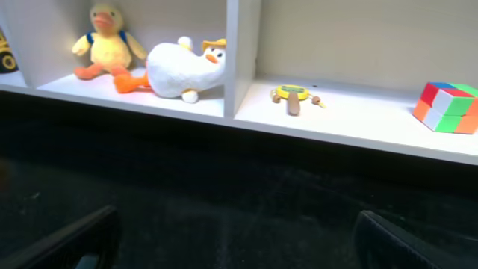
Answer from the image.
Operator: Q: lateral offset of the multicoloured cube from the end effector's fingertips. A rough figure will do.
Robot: Something like 10 inches to the right.
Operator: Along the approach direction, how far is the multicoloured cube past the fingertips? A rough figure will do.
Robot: Close to 8 inches.
